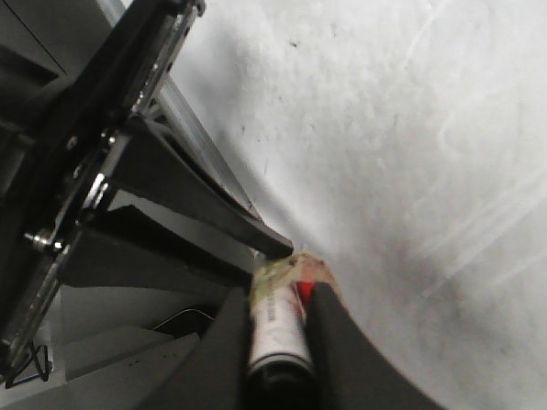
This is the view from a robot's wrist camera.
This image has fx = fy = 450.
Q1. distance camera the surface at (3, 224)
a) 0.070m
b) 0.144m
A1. b)

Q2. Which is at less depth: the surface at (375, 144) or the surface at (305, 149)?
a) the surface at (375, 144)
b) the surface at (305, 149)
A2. a)

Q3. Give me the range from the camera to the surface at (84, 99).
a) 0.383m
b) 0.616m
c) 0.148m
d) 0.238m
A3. c)

